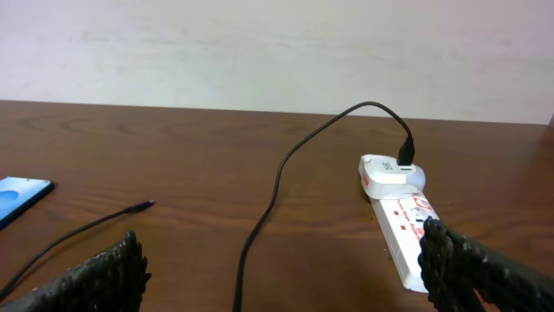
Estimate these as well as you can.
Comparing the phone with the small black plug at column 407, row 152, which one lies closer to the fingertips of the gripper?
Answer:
small black plug
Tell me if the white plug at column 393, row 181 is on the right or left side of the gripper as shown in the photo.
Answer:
right
